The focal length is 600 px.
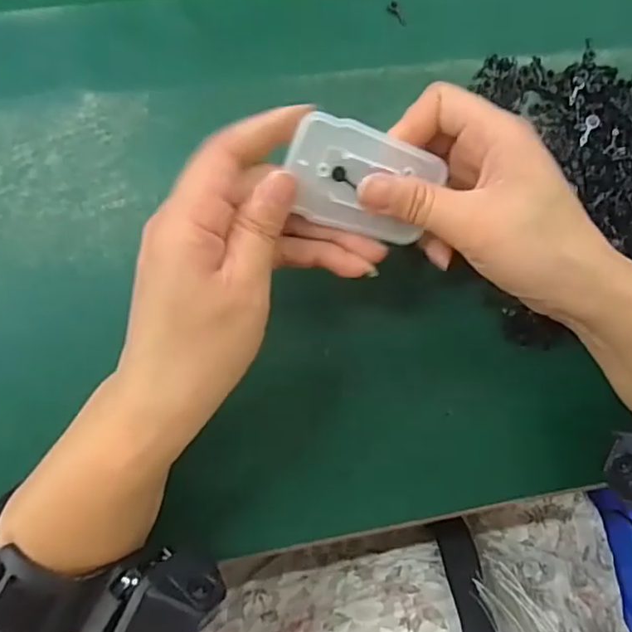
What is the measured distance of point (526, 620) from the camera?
35.2 cm

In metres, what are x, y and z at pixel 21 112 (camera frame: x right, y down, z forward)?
(-0.150, -0.106, 0.321)

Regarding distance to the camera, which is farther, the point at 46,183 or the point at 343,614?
the point at 343,614

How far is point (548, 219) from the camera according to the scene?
230 millimetres

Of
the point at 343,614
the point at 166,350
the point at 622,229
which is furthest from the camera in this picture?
the point at 343,614

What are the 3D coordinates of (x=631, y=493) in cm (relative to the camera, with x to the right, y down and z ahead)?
(13.8, 7.7, 25.6)

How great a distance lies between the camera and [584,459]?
0.987ft

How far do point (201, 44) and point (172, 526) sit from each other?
24.3cm

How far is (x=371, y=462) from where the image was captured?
0.324 metres

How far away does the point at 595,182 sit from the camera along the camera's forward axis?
0.321 m

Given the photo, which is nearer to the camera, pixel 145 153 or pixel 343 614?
pixel 145 153

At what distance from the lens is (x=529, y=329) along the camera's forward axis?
31.7cm

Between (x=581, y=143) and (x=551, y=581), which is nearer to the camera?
(x=581, y=143)

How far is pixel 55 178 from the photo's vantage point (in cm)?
32.2

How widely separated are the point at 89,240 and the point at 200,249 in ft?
0.407

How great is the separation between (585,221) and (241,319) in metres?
0.145

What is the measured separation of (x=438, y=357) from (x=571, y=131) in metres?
0.150

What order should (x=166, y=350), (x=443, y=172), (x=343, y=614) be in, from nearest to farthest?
1. (x=166, y=350)
2. (x=443, y=172)
3. (x=343, y=614)

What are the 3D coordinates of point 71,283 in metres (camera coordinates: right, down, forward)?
(-0.123, -0.018, 0.323)

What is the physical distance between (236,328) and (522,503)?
315 millimetres

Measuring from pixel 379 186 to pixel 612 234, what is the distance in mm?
157

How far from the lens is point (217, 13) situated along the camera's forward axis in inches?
12.74

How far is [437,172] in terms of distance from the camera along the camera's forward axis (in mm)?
256
